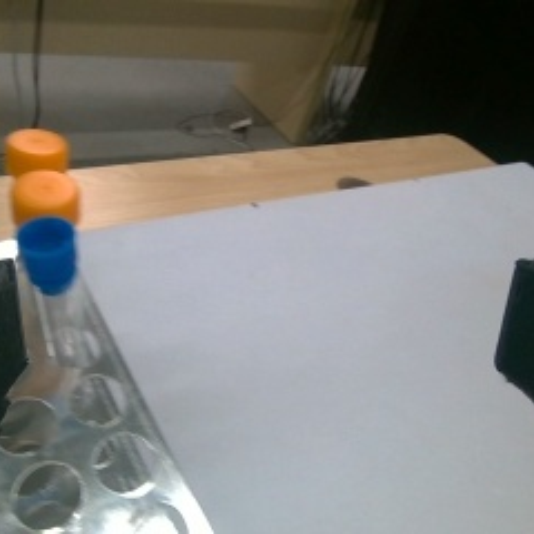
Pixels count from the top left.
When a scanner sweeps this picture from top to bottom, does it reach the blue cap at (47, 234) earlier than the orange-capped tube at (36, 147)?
no
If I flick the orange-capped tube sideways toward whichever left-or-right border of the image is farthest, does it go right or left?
right
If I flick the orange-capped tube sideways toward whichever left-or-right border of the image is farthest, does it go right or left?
right
